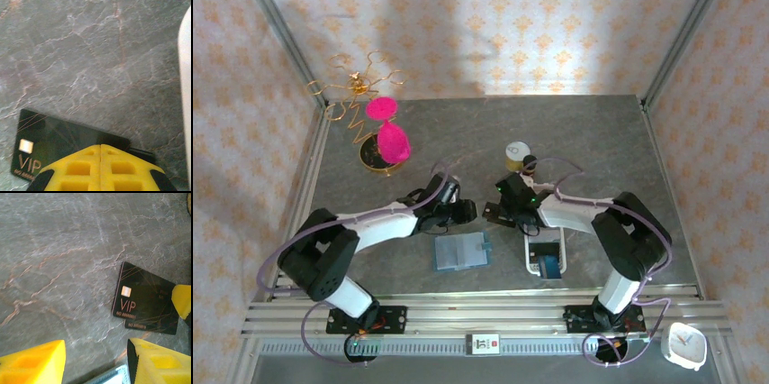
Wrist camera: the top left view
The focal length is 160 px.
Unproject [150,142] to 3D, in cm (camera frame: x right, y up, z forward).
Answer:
(3.4, -2.9, 9.5)

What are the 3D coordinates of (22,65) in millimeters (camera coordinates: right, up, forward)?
(-58, 24, 124)

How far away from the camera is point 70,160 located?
0.07 meters

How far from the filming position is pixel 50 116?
115 mm

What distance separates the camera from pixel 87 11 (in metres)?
0.11

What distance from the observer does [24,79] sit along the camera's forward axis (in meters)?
0.12

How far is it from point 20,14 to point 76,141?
109mm

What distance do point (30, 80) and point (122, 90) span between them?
7.1 cm

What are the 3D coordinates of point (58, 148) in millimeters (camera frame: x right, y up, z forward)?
(-27, -38, 113)

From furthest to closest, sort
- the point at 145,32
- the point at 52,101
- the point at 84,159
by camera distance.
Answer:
the point at 52,101
the point at 145,32
the point at 84,159

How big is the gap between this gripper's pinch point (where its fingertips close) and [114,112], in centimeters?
2.6

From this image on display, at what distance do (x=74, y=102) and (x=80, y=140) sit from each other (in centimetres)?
2.7

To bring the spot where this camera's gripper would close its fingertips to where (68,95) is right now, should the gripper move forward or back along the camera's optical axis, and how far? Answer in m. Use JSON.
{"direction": "forward", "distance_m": 0.018}

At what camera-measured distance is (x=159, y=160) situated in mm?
93

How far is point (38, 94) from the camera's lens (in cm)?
11.9

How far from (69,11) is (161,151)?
0.370 ft

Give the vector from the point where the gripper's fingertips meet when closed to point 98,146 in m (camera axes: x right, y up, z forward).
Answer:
(-0.002, 0.006, -0.006)

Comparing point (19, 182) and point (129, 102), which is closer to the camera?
point (129, 102)

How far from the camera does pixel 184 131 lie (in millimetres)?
89

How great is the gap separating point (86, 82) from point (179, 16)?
0.07 meters

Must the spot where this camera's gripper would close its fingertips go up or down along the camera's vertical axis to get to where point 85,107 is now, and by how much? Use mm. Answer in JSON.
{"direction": "up", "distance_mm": 26}

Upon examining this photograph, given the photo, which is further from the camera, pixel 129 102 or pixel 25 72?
pixel 25 72

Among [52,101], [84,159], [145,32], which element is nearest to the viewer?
[84,159]

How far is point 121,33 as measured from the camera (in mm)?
100

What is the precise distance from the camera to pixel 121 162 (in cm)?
7.2

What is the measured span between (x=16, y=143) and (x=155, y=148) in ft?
0.34

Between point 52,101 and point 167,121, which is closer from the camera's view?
point 167,121
